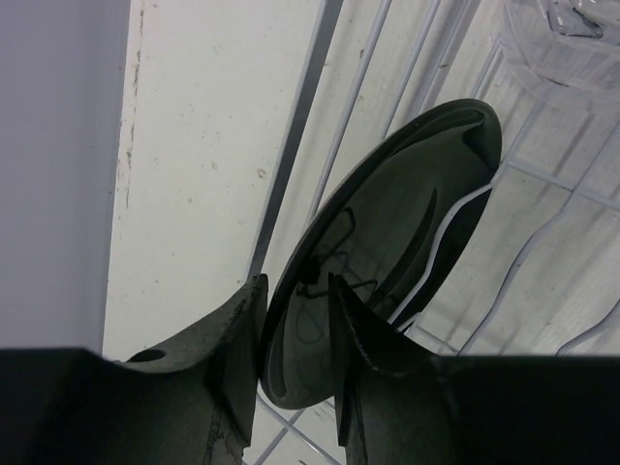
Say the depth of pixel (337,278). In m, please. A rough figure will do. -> Roughly 0.13 m
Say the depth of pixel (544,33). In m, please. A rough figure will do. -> Roughly 0.18 m
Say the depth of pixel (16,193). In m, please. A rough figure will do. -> Roughly 0.32 m
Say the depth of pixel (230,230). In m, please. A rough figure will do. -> Roughly 0.31 m
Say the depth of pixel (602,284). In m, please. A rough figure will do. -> Roughly 0.19 m
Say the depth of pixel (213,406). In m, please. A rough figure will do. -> Roughly 0.06 m
